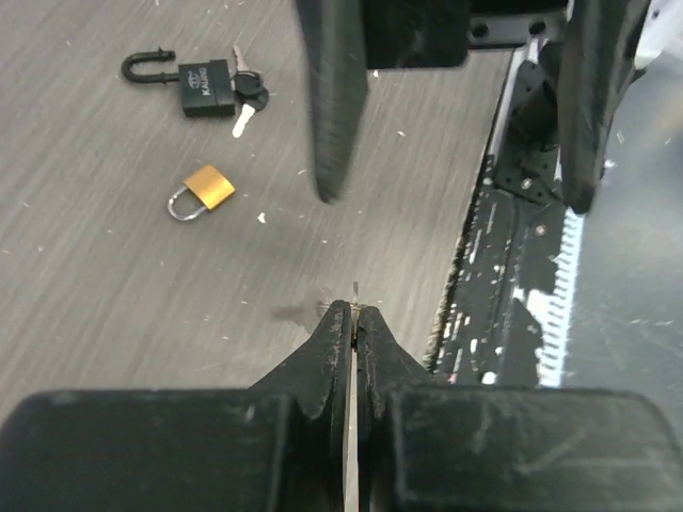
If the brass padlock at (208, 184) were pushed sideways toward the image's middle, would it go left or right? right
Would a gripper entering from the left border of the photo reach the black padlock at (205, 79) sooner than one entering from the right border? yes
